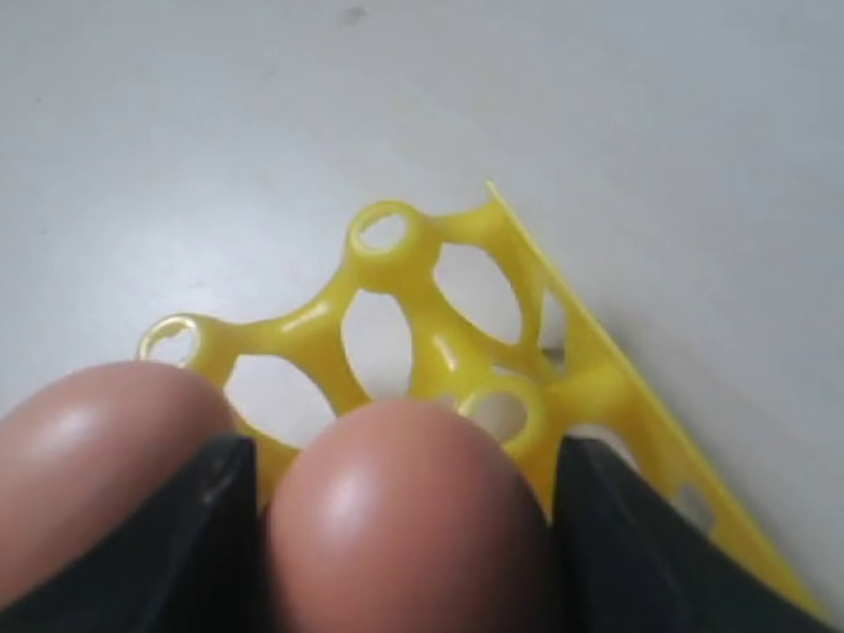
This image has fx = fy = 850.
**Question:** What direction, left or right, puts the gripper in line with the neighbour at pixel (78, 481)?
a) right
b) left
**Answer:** b) left

